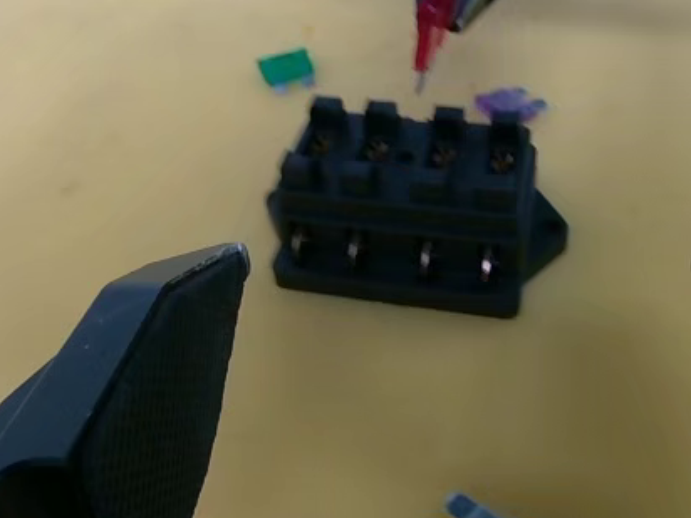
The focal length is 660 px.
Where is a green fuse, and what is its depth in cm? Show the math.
Location: (284, 71)
Opposite edges: (264, 77), (313, 65)
Size in the image = √((313 − 264)² + (77 − 65)²) = 50 px
True size ≈ 1.8 cm
Depth = focal length × true size ÷ size in the image = 660 × 1.8 ÷ 50 = 23.8 cm
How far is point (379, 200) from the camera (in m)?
0.16
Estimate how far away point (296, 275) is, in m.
0.17
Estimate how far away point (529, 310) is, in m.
0.16
